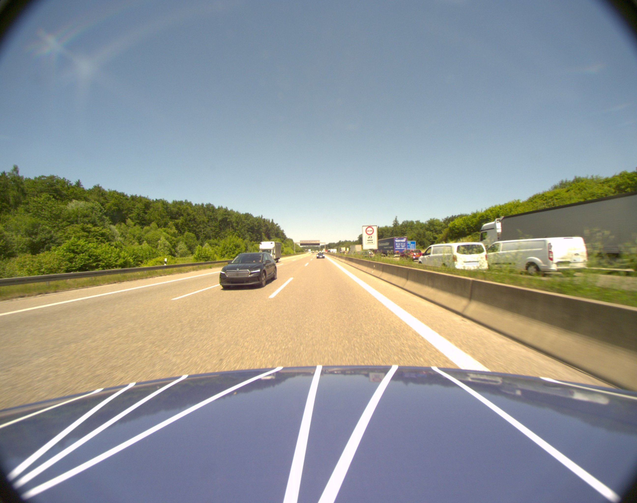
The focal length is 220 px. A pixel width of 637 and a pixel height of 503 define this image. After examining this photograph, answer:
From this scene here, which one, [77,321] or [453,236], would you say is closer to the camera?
[77,321]

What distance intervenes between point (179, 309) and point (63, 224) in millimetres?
49372

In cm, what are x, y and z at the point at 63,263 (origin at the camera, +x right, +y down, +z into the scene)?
(-2461, 90, 2147)

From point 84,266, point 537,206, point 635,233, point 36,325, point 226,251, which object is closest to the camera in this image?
point 36,325

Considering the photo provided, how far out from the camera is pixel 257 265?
10471 millimetres

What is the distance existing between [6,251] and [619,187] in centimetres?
7261

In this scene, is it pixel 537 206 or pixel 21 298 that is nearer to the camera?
pixel 21 298

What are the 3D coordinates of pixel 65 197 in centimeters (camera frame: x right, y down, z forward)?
(-8866, -1974, 7784)

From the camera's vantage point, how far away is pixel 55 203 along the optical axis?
1468 inches

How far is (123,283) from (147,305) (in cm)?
891

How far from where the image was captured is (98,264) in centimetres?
2382

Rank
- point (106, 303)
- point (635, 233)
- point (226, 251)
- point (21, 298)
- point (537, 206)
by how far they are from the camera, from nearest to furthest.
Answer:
point (106, 303) → point (21, 298) → point (635, 233) → point (537, 206) → point (226, 251)

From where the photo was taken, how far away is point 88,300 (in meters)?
8.85

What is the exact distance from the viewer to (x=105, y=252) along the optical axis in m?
24.3

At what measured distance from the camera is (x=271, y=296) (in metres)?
8.44

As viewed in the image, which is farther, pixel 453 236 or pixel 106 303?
pixel 453 236

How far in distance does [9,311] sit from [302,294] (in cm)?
977

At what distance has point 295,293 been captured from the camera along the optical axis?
894 cm

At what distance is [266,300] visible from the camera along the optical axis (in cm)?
787

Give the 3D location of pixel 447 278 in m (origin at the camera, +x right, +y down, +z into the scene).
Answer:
(3.78, 0.71, 6.65)

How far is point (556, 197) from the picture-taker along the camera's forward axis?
29246 millimetres

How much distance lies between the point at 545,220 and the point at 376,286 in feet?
44.2

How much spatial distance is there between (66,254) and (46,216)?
24.8 meters
